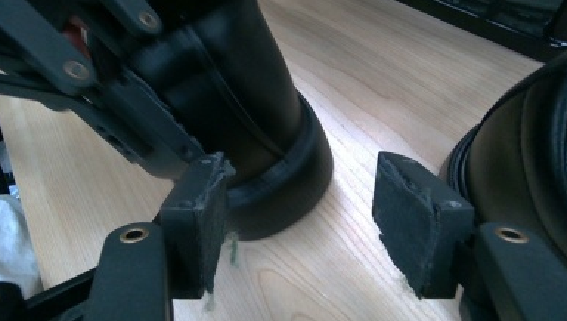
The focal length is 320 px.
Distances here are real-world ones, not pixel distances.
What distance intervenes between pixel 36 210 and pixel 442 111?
30.4cm

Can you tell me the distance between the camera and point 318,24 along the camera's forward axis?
0.830 feet

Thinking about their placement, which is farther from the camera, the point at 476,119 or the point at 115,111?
the point at 476,119

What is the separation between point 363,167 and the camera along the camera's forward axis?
192 millimetres

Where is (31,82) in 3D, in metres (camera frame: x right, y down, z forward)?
(-0.068, -0.021, 0.085)

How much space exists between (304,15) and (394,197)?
21.7 cm

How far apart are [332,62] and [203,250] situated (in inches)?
7.57

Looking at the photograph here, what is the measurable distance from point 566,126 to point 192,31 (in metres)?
0.110

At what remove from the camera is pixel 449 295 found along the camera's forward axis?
0.254 feet

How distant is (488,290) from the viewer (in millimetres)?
63

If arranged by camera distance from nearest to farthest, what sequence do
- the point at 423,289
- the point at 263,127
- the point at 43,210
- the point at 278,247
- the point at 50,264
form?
the point at 423,289, the point at 263,127, the point at 278,247, the point at 50,264, the point at 43,210

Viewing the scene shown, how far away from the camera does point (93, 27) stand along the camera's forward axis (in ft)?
0.333

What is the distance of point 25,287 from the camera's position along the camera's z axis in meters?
0.216

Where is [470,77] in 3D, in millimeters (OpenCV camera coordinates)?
(115, -51, 199)

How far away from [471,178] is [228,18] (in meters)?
0.115

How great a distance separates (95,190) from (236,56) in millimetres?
190

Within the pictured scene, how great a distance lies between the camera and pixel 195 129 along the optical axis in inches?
4.63

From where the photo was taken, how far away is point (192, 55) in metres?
0.105

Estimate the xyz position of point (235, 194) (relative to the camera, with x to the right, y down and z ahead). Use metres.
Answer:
(-0.021, 0.015, 0.143)

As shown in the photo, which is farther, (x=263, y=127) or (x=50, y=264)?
(x=50, y=264)

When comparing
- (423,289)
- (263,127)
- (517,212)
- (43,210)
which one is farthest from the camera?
(43,210)

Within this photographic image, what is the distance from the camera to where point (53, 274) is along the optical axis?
0.712 feet

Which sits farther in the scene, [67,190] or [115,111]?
[67,190]
